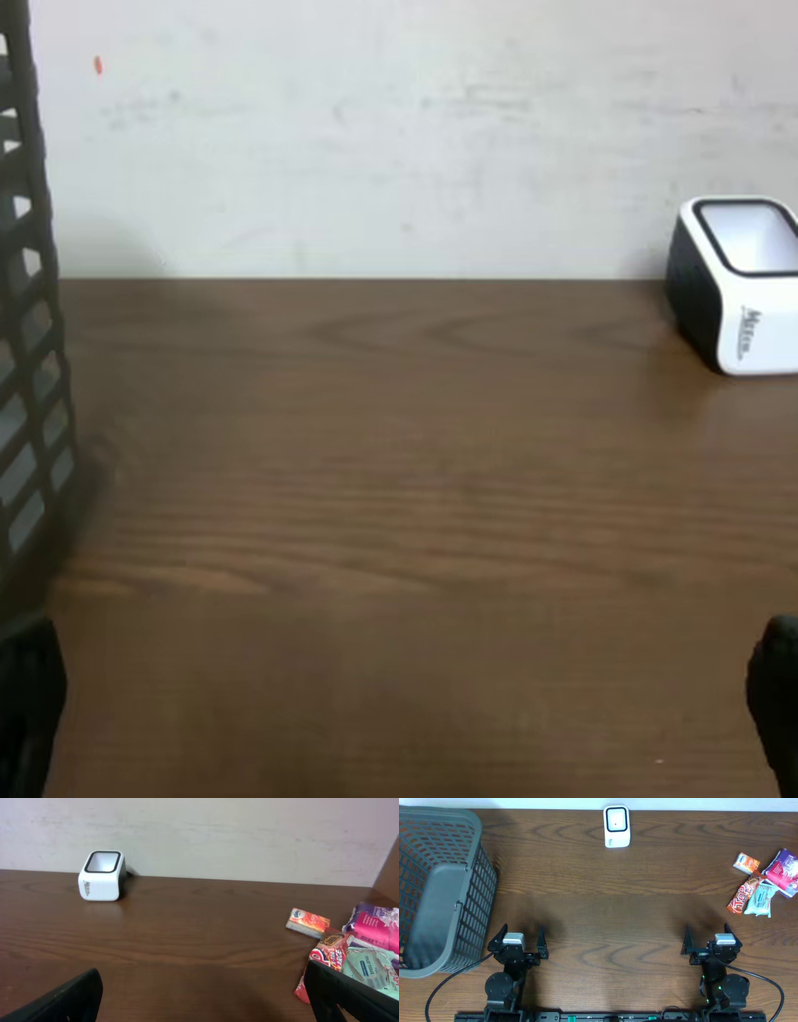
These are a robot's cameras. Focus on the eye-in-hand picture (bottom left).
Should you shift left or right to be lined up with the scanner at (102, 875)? Left.
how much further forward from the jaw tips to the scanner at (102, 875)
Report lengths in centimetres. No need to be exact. 35 centimetres.
